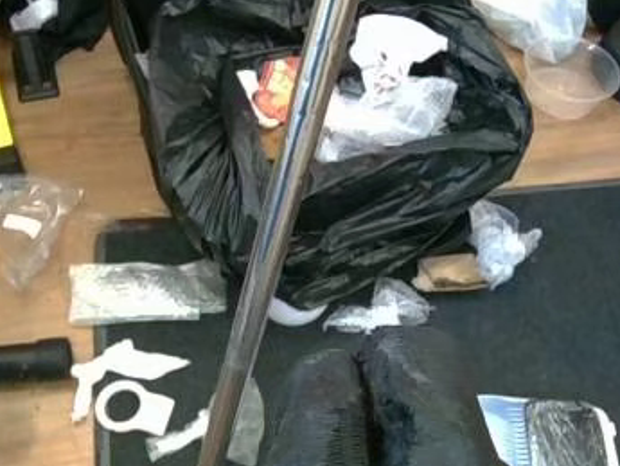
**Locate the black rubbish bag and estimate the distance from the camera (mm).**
(425, 179), 946mm

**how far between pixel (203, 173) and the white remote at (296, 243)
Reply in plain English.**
I can't see the white remote here.

